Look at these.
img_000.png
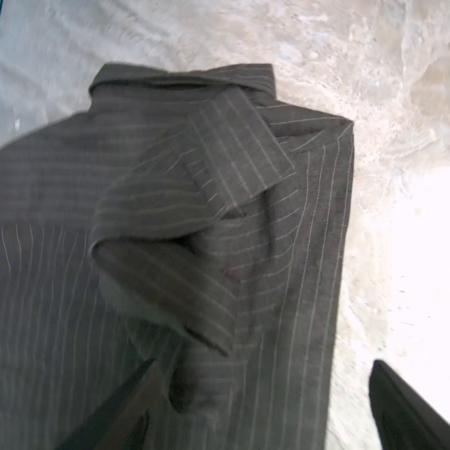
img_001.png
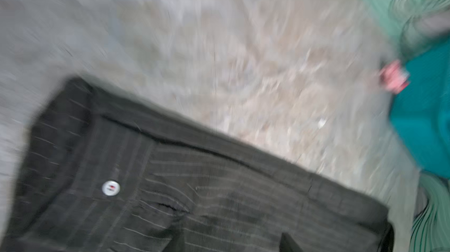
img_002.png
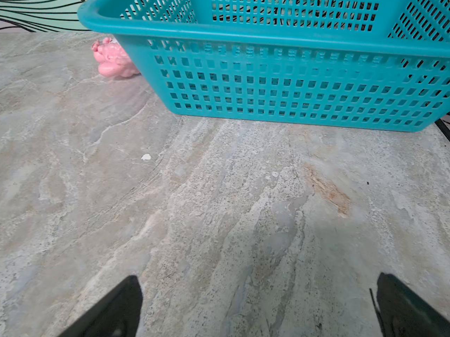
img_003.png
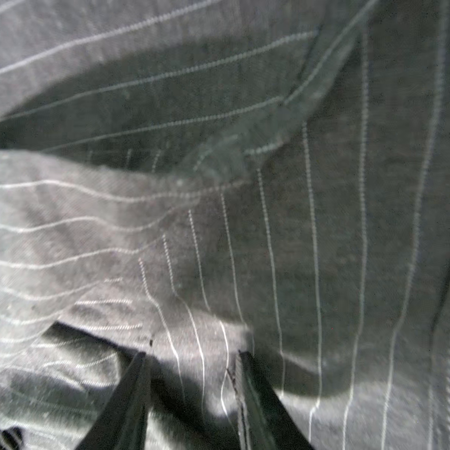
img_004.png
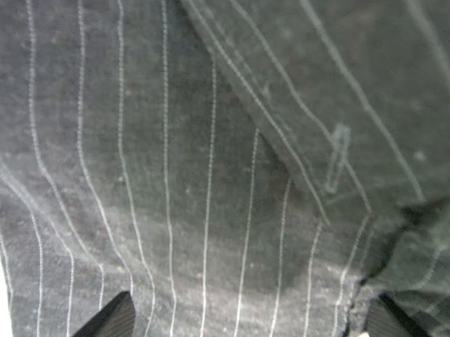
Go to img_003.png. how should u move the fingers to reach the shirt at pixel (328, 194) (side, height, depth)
Right by 3.9 centimeters, up by 6.2 centimeters and forward by 0.4 centimeters

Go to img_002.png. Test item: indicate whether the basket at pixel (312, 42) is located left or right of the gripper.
Right

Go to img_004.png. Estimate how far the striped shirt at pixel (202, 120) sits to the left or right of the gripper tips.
Left by 1.5 centimeters

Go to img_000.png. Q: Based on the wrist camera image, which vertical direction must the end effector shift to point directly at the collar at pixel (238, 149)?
Up

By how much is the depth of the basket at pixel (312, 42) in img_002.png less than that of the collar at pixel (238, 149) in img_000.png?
2.9 centimeters

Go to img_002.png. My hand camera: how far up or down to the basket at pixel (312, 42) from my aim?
Up by 7.8 centimeters

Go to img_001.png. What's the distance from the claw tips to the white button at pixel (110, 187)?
Roughly 13.8 centimeters

